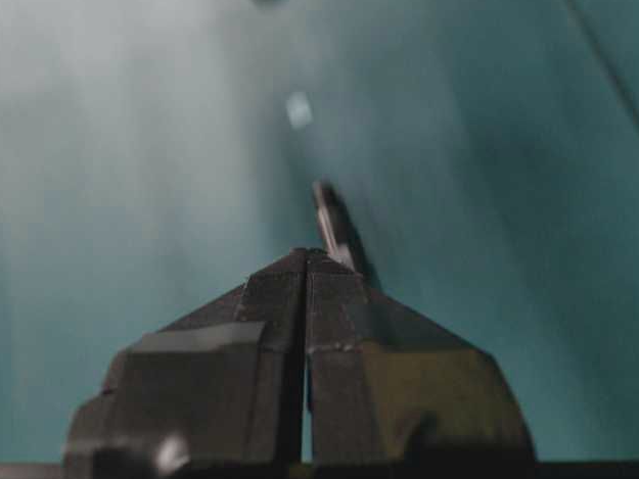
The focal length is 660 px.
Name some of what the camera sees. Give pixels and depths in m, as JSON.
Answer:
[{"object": "chip", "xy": [299, 108], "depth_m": 0.355}, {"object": "shaft", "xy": [332, 222], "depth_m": 0.325}]

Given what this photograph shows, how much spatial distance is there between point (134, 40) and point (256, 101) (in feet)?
0.29

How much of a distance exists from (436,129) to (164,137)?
5.82 inches

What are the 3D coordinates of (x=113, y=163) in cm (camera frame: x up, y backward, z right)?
(4.2, -36.8, -11.4)

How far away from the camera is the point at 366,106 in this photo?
0.35m

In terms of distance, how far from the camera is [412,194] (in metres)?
0.32

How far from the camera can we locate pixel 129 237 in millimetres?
351

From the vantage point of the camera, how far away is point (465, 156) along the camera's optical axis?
32.5 cm

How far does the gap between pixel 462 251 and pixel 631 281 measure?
0.243 ft

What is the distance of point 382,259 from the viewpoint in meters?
0.32

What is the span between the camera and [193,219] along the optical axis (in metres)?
0.35

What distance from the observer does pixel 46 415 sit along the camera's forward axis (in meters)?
0.33

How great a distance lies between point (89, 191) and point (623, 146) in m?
0.28

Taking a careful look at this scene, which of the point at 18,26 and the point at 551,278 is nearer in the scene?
the point at 551,278

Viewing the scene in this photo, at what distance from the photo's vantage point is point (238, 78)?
36.9 cm

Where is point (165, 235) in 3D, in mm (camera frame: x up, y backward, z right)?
(2, -347, -81)
